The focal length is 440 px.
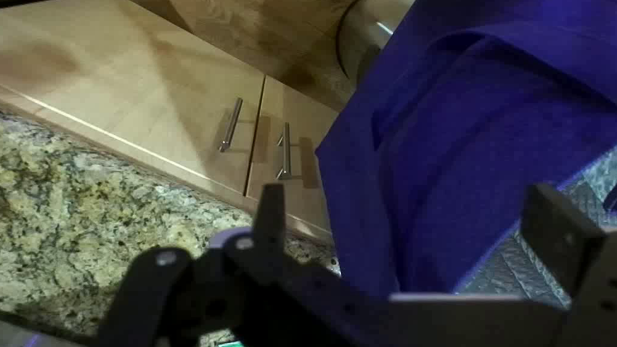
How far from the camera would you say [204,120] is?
68.5 cm

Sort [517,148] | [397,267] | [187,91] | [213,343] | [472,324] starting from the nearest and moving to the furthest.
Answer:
[472,324] < [517,148] < [397,267] < [213,343] < [187,91]

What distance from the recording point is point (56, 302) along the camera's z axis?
1.544ft

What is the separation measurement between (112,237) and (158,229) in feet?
0.15

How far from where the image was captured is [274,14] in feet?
3.86

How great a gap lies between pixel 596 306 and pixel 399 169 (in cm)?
31.8

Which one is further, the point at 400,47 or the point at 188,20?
the point at 188,20

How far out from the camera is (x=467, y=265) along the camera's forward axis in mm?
284

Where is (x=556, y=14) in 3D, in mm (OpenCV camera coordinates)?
(185, -118, 319)

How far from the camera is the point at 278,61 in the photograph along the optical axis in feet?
4.03

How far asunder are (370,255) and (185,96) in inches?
18.62

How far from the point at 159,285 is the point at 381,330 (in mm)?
51

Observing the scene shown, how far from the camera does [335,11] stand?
118.2 centimetres

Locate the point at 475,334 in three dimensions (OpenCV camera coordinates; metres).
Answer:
(0.032, 0.031, 0.086)

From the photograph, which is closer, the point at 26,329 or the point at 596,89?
the point at 596,89

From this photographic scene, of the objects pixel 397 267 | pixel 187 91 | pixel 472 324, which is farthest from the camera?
pixel 187 91

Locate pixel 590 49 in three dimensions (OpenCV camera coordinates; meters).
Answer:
(0.185, -0.081, 0.281)

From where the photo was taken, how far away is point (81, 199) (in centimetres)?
42.1

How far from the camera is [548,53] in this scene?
29.5 cm

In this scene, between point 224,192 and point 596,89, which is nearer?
point 596,89

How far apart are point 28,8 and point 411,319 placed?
0.81 metres

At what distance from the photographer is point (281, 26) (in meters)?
1.19

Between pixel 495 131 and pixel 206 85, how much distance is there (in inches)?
24.69
